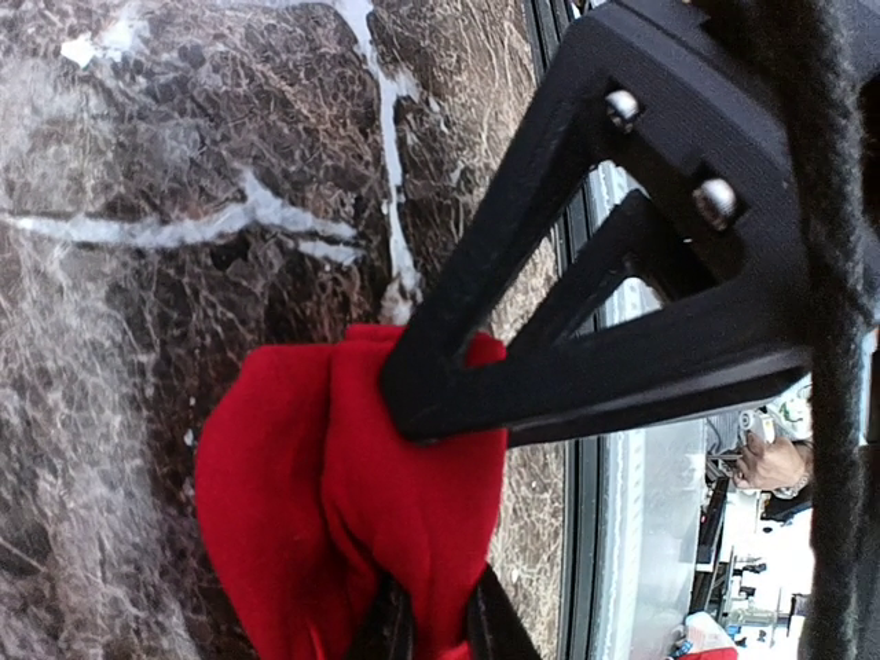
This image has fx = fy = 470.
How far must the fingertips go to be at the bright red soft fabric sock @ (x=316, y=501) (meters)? 0.033
